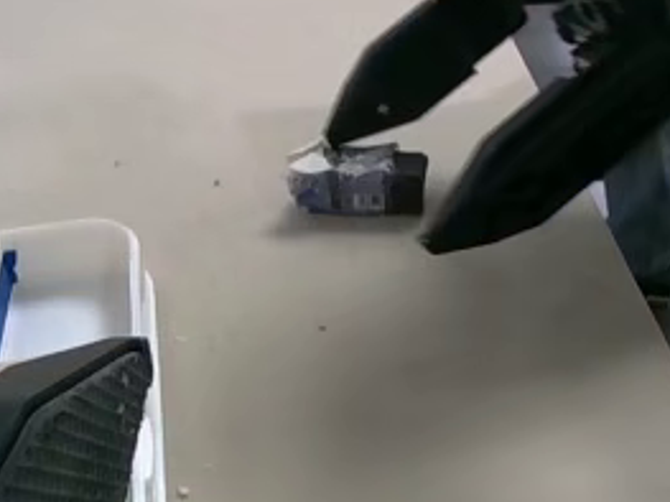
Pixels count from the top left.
Where along the depth axis is the spot at 98,431, counting from the camera in inches?
Answer: About 3.5 inches.
Where along the depth axis is the spot at 635,342, counting from the camera in inches?
Answer: About 11.1 inches.
Where along the depth axis is the spot at 380,406, counting from the camera in inches?
Answer: About 10.3 inches.
Where along the depth axis is the spot at 171,151, counting from the camera in inches?
Answer: About 15.6 inches.
Where along the depth axis is the spot at 113,131, counting from the camera in inches?
Answer: About 16.3 inches.
Where along the depth axis is the spot at 464,291, counting from the camera in inches?
Answer: About 12.1 inches.
Depth of the spot at 286,245 from the viewer in inches?
Answer: About 13.1 inches.
